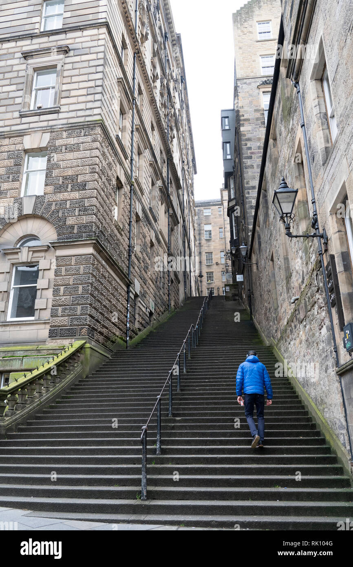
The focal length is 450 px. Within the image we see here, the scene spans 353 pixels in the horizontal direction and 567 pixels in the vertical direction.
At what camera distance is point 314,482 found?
21.4 ft

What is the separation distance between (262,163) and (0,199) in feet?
30.0

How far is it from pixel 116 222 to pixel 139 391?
7984 millimetres

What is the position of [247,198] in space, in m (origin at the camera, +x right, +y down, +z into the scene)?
(3.99, -4.79, 25.03)

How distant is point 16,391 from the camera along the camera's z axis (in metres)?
9.93

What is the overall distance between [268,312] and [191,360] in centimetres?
372

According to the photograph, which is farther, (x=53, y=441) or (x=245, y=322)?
(x=245, y=322)

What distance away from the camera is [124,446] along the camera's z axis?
26.6 feet

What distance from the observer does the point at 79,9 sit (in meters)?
17.3

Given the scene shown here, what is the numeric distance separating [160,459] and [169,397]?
2103mm

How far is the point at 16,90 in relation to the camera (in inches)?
655

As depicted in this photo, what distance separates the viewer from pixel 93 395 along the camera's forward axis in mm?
11203

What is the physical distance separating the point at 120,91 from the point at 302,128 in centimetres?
1258

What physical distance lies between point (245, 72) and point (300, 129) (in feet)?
74.5

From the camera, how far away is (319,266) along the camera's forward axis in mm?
7699

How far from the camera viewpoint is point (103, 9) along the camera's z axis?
17.2m

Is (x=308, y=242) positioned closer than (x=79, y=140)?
Yes

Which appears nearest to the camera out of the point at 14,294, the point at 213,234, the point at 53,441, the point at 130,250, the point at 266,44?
the point at 53,441

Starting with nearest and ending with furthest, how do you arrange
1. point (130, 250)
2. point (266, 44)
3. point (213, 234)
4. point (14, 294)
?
point (14, 294) → point (130, 250) → point (266, 44) → point (213, 234)

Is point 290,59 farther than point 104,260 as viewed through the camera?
No

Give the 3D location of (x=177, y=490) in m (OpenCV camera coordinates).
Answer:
(0.01, 2.96, 6.39)

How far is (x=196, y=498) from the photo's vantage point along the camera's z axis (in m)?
6.31

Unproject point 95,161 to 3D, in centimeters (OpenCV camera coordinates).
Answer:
(-280, -420, 1536)
